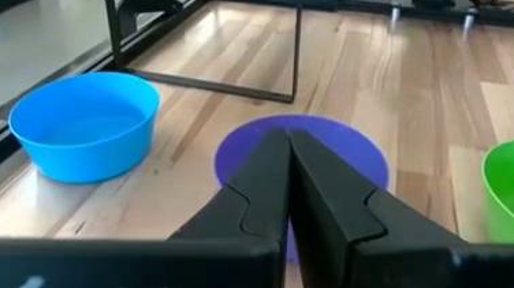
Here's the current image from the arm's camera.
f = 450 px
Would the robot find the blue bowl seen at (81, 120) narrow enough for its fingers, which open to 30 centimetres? yep
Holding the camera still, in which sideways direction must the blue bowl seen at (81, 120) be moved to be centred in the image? right
